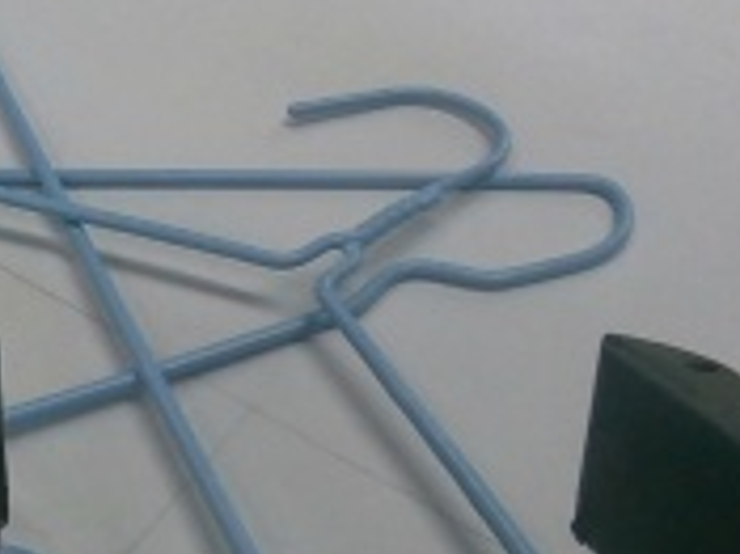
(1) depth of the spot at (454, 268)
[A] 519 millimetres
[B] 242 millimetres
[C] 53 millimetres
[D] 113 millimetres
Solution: B
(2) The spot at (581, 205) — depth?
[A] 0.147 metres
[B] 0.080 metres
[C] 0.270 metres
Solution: C
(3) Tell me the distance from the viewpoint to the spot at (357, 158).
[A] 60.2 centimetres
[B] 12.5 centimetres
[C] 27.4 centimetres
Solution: C
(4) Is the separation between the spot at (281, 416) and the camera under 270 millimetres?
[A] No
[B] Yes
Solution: B
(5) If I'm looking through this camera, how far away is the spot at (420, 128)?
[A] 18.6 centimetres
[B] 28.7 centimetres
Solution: B
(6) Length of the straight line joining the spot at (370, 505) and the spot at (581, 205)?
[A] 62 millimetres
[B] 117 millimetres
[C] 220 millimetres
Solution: B
